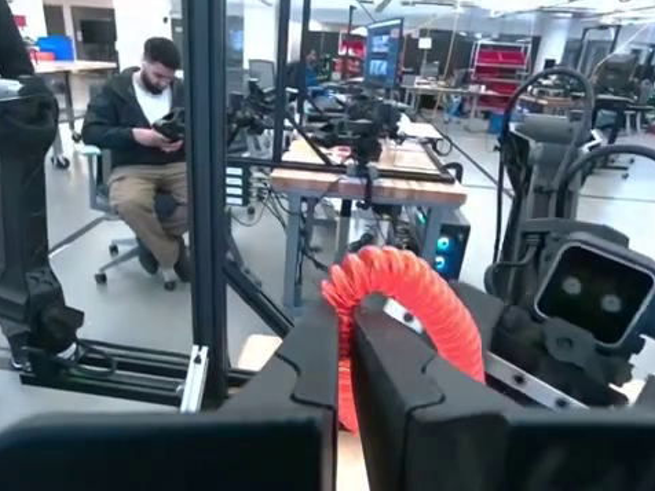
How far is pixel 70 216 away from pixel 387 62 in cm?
260.4

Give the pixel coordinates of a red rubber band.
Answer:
(427,296)

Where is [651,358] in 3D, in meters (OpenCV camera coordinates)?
(1.620, 0.565, 2.312)

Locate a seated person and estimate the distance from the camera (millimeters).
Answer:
(147, 135), 1984 millimeters

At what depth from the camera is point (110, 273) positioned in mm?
2625

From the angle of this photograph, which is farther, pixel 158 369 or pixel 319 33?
pixel 319 33

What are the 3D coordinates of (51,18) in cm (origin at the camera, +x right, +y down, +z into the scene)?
(-322.5, -265.5, 499.4)

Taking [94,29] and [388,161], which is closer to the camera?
[388,161]

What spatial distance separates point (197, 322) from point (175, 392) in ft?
0.433

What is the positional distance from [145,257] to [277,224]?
1054mm

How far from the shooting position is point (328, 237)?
10.472ft

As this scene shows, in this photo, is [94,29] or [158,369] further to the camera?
[94,29]

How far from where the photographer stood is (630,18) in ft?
14.993

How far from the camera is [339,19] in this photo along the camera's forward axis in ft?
14.676

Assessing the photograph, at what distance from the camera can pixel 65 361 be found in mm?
623

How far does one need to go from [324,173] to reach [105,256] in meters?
1.760

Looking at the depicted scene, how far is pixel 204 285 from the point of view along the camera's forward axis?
53.1cm

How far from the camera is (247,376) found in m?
0.651

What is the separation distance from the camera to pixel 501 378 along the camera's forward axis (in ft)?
0.729
